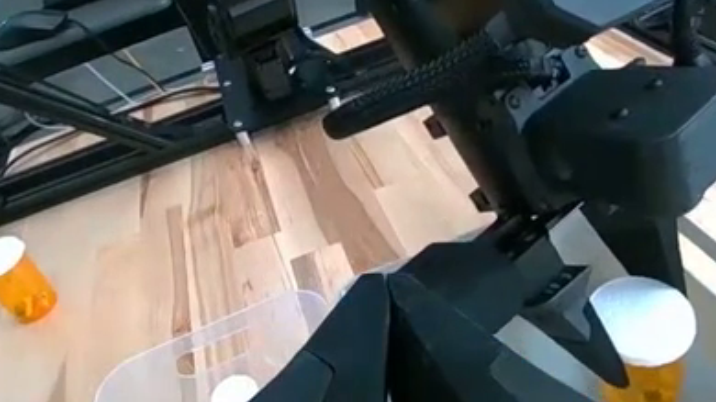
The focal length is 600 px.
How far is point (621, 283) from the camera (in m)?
0.268
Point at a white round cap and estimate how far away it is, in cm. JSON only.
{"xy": [643, 307], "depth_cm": 26.3}
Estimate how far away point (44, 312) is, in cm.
51.2
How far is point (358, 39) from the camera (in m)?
0.775
